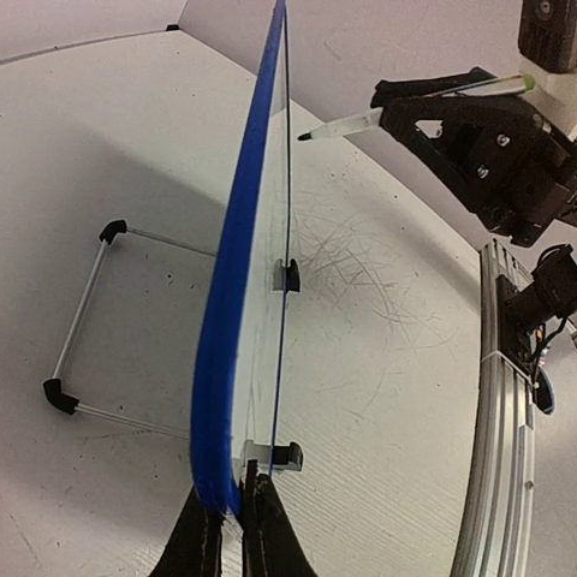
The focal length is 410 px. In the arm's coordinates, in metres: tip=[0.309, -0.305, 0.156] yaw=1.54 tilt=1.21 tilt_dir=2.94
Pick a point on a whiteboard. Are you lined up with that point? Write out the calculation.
Whiteboard: pixel (238, 265)
Spot straight below the gripper: (128, 535)
Error right in the picture ≈ -0.021 m, after correcting for the viewing angle (in raw pixels, the point is right of the landing spot)
Error up in the picture ≈ 0.028 m
Picture right, in the arm's axes = (cos(yaw), sin(yaw)) = (cos(1.54), sin(1.54)) = (0.031, 1.000)
Picture up, in the arm's axes = (-sin(yaw), cos(yaw)) = (-1.000, 0.031)
Move = error right * picture right + error up * picture up = -0.021 * (0.031, 1.000) + 0.028 * (-1.000, 0.031) = (-0.029, -0.020) m
Goal = tip + move = (0.309, -0.305) + (-0.029, -0.020) = (0.280, -0.325) m
Length of the move = sqrt((-0.029)^2 + (-0.020)^2) = 0.035 m
Lined up (within 0.02 m)? 0.035 >= 0.02, so no
